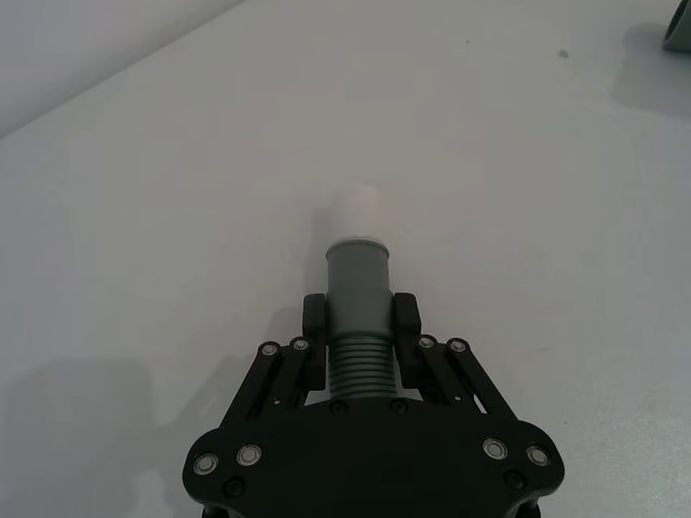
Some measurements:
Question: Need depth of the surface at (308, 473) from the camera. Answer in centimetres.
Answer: 9.2

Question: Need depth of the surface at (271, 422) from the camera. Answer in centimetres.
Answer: 10.6

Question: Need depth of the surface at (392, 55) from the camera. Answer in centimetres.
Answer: 24.9

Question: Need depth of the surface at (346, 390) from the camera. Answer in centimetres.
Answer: 14.0

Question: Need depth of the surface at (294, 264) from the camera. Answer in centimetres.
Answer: 19.8

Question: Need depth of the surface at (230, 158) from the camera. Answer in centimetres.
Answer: 22.9

